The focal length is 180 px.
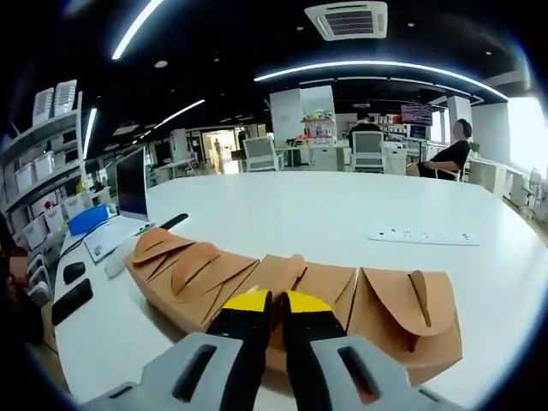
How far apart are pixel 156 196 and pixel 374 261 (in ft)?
3.603

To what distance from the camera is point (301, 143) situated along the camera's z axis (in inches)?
126.24

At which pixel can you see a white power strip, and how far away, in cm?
(424,234), 28.8 cm

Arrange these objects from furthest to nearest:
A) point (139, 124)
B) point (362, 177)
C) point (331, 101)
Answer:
point (139, 124) > point (331, 101) > point (362, 177)

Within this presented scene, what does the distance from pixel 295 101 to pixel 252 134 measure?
1635 mm

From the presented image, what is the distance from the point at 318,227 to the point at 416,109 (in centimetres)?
287.1

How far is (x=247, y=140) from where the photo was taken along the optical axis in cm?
251.9

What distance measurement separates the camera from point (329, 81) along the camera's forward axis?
389.7cm

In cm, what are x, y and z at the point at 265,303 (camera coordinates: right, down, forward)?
(-0.6, 5.2, 8.7)

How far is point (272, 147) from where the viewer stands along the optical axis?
2.487m

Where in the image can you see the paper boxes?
(282, 287)

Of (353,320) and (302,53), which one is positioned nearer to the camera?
(353,320)

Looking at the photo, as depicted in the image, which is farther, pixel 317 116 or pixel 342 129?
pixel 342 129

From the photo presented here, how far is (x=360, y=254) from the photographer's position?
11.06 inches

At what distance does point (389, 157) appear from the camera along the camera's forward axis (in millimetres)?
2225

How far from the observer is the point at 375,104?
4306mm

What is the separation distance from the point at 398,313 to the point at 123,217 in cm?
88.5

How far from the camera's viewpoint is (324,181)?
0.741m

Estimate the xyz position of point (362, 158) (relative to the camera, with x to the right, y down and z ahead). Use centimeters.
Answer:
(115.5, -64.6, 218.9)

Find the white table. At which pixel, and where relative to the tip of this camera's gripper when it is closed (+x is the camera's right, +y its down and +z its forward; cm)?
(343, 214), offset (15.6, -3.5, 30.4)
